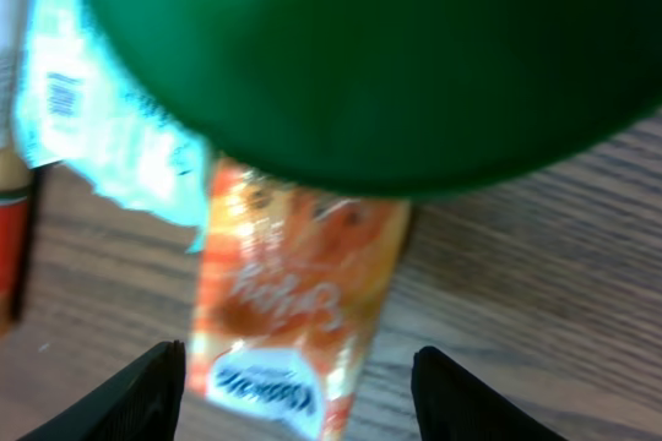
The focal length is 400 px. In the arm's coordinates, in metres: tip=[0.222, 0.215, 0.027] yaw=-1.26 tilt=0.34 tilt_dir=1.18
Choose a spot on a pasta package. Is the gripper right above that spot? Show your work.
Pasta package: at (303, 249)
Where the gripper would land: (306, 346)
Error right in the picture ≈ -0.001 m
Error up in the picture ≈ 0.027 m
Picture right, in the arm's axes = (cos(yaw), sin(yaw)) = (cos(-1.26), sin(-1.26)) = (0.306, -0.952)
Picture up, in the arm's axes = (-sin(yaw), cos(yaw)) = (0.952, 0.306)
Move = error right × picture right + error up × picture up = -0.001 × (0.306, -0.952) + 0.027 × (0.952, 0.306) = (0.025, 0.009) m
Target = tip + move = (0.222, 0.215) + (0.025, 0.009) = (0.247, 0.224) m
Length of the move = √(0.025² + 0.009²) = 0.027 m
Lined up (within 0.02 m)? 0.027 ≥ 0.02, so no
